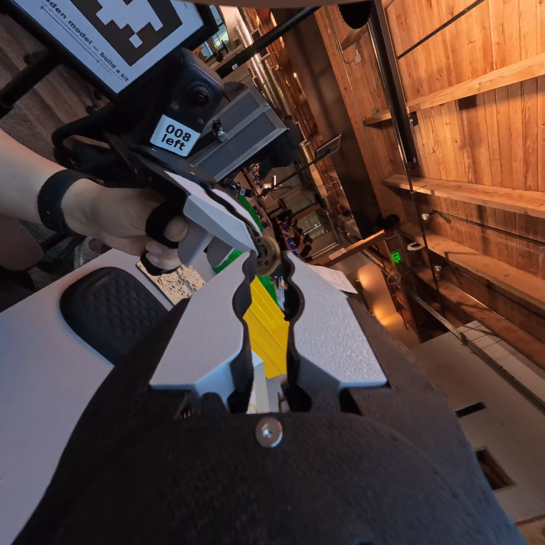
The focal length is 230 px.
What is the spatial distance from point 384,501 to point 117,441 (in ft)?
0.185

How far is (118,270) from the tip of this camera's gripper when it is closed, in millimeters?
301

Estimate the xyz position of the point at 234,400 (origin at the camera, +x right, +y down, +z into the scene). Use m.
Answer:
(-0.067, 0.224, 0.401)

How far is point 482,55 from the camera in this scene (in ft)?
7.455

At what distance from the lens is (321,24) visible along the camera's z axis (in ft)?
12.487

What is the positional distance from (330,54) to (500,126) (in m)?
3.059

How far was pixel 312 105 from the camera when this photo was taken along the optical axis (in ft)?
15.650

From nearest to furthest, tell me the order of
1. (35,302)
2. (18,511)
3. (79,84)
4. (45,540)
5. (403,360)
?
(45,540)
(403,360)
(18,511)
(35,302)
(79,84)

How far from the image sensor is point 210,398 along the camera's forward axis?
0.195 feet

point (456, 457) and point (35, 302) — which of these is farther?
point (35, 302)

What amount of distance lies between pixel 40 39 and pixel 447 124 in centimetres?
413.7

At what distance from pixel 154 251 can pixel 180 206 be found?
0.241 feet

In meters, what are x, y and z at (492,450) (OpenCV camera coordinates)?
(3.173, 2.567, 3.300)

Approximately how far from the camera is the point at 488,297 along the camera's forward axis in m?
4.055

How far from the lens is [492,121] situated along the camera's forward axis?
250.0 cm

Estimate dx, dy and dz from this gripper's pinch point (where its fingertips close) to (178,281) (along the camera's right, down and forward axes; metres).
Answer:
(-0.207, 0.032, 0.355)

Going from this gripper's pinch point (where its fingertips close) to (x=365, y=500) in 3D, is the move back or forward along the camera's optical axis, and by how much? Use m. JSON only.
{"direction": "back", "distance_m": 0.112}

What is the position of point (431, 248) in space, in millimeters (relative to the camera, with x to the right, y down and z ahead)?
(3061, -458, 4415)

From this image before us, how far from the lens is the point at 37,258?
14.96 inches

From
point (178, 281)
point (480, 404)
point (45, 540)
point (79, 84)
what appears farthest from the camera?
point (480, 404)

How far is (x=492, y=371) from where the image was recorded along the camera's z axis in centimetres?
397.0

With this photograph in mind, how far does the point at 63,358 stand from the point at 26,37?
8.820 ft

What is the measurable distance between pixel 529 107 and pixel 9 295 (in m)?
3.664

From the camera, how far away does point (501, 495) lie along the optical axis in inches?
116.78

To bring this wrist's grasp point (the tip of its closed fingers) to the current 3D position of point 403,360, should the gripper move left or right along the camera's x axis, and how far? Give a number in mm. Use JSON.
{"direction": "right", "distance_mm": 42}

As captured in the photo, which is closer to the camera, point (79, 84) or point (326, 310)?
point (326, 310)

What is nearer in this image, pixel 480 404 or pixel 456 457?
pixel 456 457
